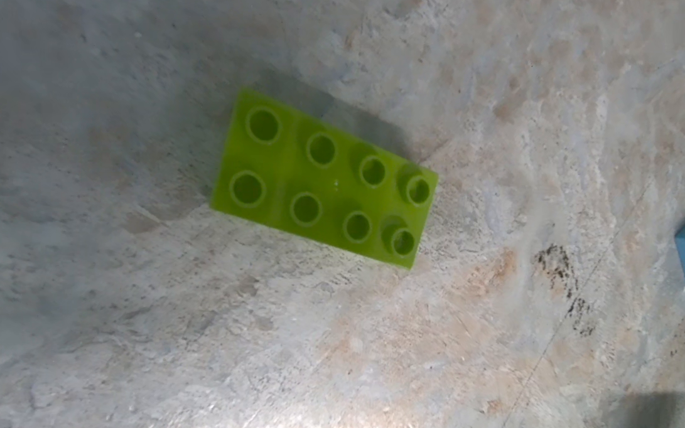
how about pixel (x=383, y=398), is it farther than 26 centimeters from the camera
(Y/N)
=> N
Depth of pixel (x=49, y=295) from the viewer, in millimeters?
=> About 133 millimeters
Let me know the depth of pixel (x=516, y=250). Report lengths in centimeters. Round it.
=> About 17 centimeters
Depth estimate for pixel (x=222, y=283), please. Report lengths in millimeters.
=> About 145 millimeters
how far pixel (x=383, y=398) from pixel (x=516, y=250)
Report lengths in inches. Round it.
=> About 3 inches
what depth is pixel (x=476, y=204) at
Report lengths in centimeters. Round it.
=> About 17 centimeters
